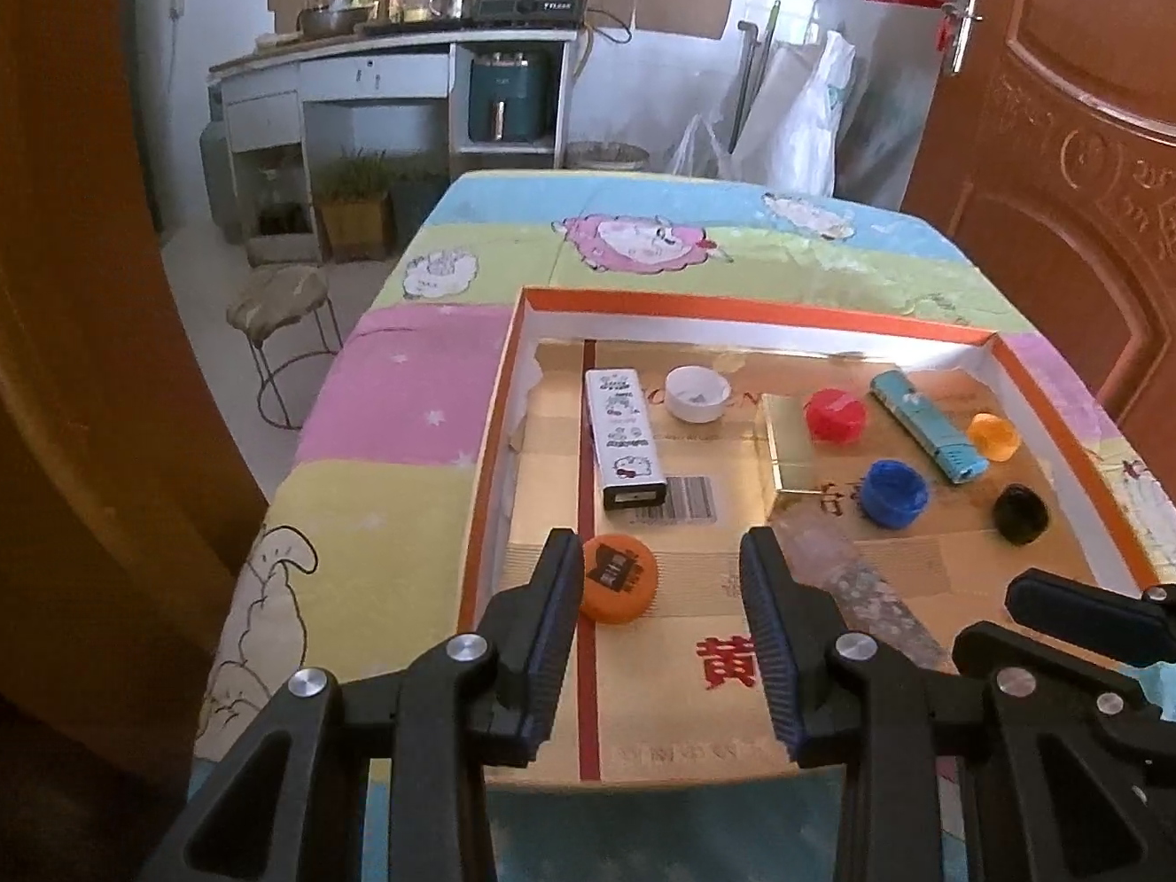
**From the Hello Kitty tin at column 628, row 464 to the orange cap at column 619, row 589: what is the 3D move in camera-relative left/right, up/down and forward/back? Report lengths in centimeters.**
left by 0.1 / down by 3.6 / back by 4.1

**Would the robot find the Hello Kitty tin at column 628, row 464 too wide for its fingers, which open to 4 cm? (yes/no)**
No

